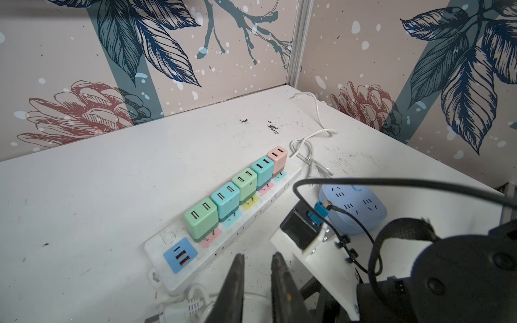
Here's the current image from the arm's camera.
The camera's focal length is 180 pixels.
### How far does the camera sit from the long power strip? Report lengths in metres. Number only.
0.268

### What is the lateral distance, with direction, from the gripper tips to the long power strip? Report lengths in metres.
0.047 left

